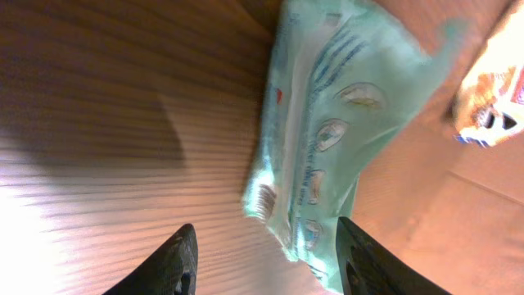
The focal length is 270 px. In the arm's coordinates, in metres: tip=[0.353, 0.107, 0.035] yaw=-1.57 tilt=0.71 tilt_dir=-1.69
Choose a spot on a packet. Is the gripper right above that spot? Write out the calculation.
Packet: pixel (488, 110)
Spot straight below the gripper: (196, 183)
Gap right in the image ≈ 0.337 m
Gap up in the image ≈ -0.032 m, ignoring height (the point only appears above the landing spot because of the viewpoint)
Image right, in the arm's axes = (cos(yaw), sin(yaw)) = (cos(-1.57), sin(-1.57)) = (0.001, -1.000)
Image up, in the arm's axes = (-sin(yaw), cos(yaw)) = (1.000, 0.001)
Move = gap right * image right + gap up * image up = 0.337 * (0.001, -1.000) + (-0.032) * (1.000, 0.001) = (-0.032, -0.337) m
Target = tip + move = (0.353, 0.107) + (-0.032, -0.337) = (0.321, -0.230) m
Length of the move = sqrt((-0.032)^2 + (-0.337)^2) = 0.339 m
Lined up (within 0.02 m)? 0.339 >= 0.02, so no
